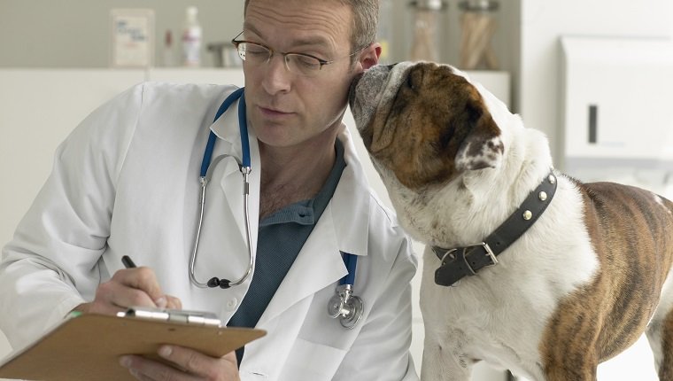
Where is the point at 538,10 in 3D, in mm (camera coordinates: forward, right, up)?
(2793, 649, 578)

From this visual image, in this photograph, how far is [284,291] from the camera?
1462mm

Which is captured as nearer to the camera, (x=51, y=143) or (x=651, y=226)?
(x=651, y=226)

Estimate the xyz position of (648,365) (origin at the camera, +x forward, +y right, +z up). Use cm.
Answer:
(272, 98, -55)

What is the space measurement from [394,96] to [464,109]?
133 millimetres

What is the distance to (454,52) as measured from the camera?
3066 millimetres

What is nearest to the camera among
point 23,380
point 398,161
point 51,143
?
point 23,380

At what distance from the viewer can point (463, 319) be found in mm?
1391

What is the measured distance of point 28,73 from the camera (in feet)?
9.18

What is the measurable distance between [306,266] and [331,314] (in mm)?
95

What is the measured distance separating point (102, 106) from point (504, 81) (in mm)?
1642

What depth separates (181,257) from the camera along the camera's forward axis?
1.44 metres

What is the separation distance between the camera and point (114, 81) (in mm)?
2807

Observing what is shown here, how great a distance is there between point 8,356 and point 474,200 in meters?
0.70

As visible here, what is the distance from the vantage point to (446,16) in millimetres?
3082

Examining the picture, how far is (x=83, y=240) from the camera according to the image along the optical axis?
1419 mm

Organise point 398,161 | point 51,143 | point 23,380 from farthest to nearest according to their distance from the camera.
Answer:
point 51,143 > point 398,161 > point 23,380

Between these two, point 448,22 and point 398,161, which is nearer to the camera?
point 398,161

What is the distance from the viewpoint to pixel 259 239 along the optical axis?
1.53 meters

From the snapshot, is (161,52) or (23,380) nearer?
(23,380)

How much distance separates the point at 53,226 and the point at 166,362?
41 centimetres

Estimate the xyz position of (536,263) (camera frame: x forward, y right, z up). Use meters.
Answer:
(1.33, 0.31, -0.11)

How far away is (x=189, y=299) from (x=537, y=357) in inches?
22.1
